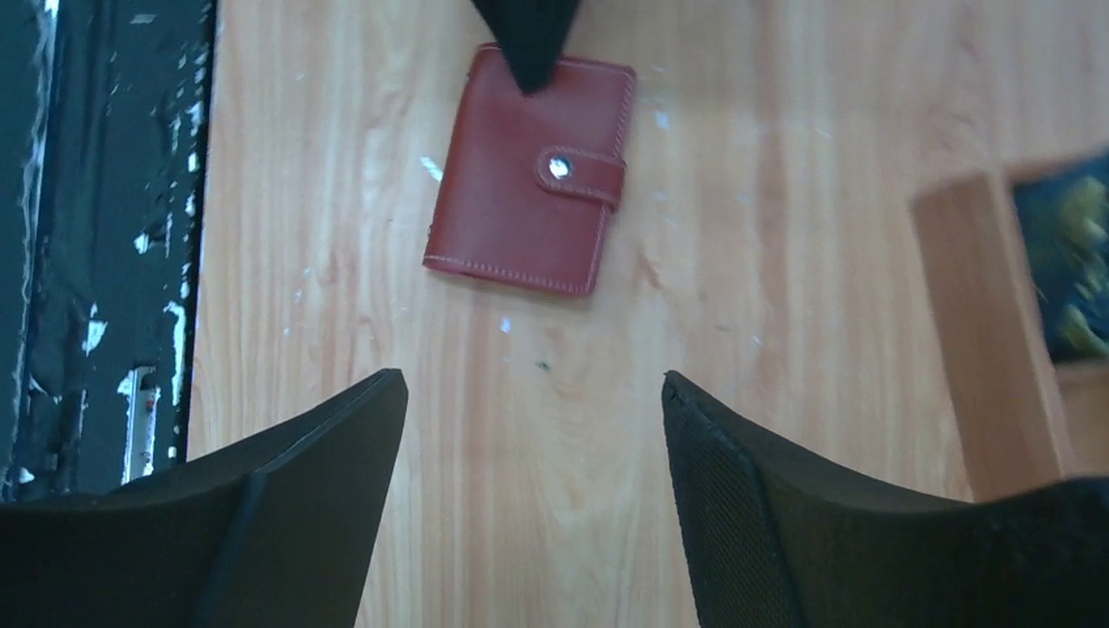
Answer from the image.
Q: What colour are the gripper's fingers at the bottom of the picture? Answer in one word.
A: Black
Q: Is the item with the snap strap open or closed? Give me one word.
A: Closed
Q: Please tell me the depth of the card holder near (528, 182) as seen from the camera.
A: roughly 243 mm
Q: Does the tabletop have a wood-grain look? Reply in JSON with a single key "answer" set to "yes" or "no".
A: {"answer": "yes"}
